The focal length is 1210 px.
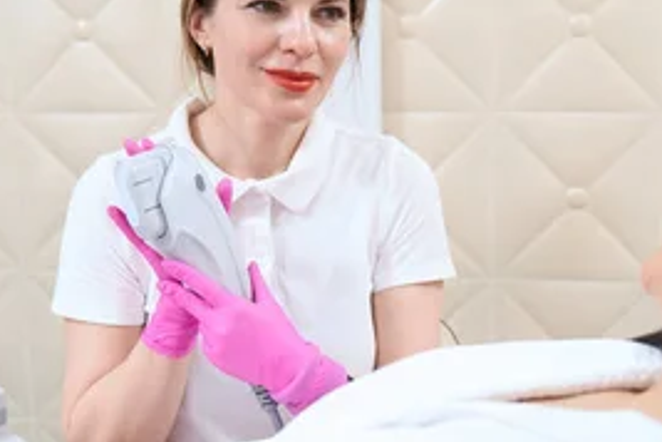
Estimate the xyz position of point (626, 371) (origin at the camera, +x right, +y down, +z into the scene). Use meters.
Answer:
(0.29, 0.15, 1.19)

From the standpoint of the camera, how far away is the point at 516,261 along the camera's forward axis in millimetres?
2218

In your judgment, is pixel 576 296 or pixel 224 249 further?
pixel 576 296

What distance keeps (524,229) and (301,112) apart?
640 mm

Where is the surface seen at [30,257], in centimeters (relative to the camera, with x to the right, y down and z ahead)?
(-59, 7, 239)

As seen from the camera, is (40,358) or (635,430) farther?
(40,358)

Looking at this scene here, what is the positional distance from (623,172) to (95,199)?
961 millimetres

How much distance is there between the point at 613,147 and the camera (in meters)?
2.15

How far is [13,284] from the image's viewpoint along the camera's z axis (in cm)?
241

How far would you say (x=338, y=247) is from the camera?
1.77 metres

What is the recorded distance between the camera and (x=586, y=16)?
84.2 inches

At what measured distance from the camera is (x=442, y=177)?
87.8 inches

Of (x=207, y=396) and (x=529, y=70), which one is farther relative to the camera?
(x=529, y=70)

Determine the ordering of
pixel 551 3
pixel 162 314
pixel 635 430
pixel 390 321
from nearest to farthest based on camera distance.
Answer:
pixel 635 430 < pixel 162 314 < pixel 390 321 < pixel 551 3

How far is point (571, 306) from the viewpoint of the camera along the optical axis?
7.23 ft

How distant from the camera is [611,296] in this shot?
2188mm

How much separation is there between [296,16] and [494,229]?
27.2 inches

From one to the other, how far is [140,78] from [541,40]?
29.5 inches

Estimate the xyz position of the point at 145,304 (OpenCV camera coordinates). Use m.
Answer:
(-0.26, 0.12, 1.72)

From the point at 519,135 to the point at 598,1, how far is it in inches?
10.6

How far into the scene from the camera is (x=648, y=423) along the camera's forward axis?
1.01 m

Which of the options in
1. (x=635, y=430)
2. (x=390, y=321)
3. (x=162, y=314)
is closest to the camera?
(x=635, y=430)

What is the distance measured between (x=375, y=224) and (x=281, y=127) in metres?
0.20
